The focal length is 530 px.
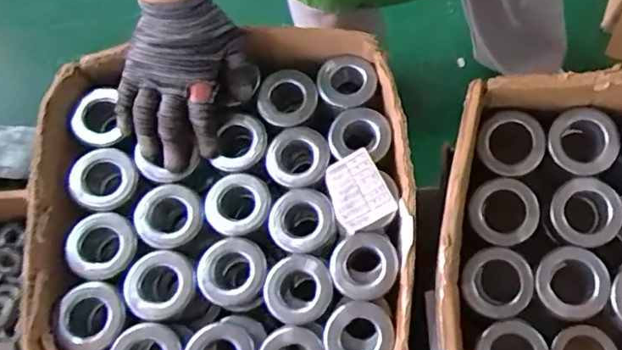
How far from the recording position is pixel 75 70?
1.777 ft

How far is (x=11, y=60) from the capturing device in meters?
1.596

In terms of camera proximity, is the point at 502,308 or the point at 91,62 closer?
the point at 502,308

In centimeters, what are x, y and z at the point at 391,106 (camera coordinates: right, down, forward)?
(7.9, -6.6, 50.5)

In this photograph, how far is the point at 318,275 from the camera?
0.495m

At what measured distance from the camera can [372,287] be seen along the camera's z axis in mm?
481

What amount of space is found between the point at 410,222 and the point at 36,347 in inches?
12.80

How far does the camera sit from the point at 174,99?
509 mm

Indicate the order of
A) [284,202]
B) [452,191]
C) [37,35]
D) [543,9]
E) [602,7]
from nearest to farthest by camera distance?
[452,191], [284,202], [543,9], [602,7], [37,35]

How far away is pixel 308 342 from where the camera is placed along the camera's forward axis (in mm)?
483

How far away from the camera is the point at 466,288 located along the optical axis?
50.3 cm

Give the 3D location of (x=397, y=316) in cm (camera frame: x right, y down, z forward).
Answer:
(7.8, 12.5, 46.2)

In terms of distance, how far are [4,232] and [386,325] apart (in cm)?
77.2

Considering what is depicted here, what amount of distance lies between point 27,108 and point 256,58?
1290 mm

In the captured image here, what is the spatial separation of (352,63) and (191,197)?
0.208 m

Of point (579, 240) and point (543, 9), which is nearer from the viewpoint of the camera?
point (579, 240)

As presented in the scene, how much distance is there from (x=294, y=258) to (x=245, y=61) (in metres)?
0.199

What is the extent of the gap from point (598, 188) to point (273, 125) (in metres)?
0.332

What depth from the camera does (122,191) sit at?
1.768ft

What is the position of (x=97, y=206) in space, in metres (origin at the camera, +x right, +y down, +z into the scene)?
(-0.193, 0.029, 0.532)

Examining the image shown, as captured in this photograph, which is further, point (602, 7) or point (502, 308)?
point (602, 7)

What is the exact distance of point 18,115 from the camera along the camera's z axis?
1601 mm

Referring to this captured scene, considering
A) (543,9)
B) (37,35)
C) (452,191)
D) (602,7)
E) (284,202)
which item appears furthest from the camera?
(37,35)
